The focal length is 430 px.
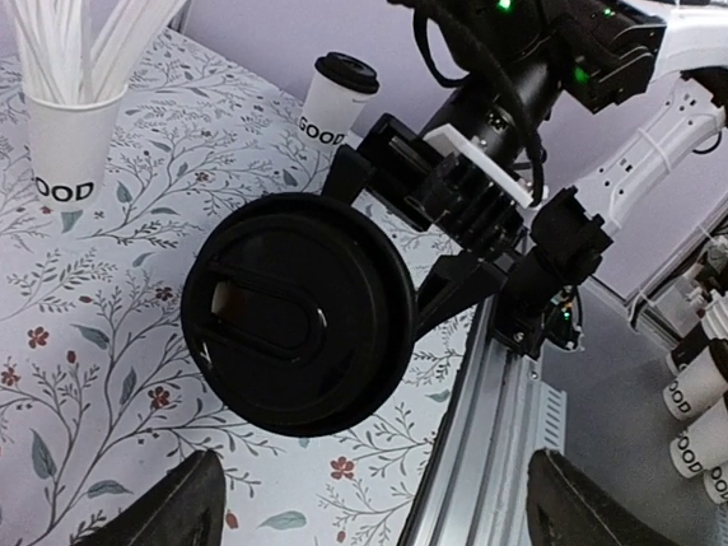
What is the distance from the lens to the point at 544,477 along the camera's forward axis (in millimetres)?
85

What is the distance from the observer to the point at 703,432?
0.41 metres

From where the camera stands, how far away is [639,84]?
21.9 cm

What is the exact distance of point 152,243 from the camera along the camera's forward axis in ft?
1.10

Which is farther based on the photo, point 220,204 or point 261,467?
point 220,204

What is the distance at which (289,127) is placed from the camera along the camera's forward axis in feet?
1.89

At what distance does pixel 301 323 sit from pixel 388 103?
61.1 cm

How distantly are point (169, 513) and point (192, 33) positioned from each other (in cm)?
89.0

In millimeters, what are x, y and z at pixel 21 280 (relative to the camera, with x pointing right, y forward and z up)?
(-253, 252, -8)

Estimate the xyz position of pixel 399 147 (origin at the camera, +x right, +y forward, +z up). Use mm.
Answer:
(18, 215, 64)

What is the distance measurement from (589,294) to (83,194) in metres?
0.69

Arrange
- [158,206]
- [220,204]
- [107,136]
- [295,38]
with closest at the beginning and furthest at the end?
[107,136] → [158,206] → [220,204] → [295,38]

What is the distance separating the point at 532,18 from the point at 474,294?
153mm

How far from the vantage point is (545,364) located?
0.46 metres

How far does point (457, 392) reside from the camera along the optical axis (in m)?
0.38

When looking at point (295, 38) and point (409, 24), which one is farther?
point (295, 38)

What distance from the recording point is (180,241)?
35.4 cm

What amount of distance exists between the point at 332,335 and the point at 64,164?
0.923ft

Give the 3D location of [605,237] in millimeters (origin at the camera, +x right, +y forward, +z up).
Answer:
(260, 418, 37)

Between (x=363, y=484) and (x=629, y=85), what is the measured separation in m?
0.32

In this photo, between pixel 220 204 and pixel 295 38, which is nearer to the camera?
pixel 220 204

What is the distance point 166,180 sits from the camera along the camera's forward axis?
397mm

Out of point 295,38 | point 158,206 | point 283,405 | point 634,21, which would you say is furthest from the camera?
point 295,38
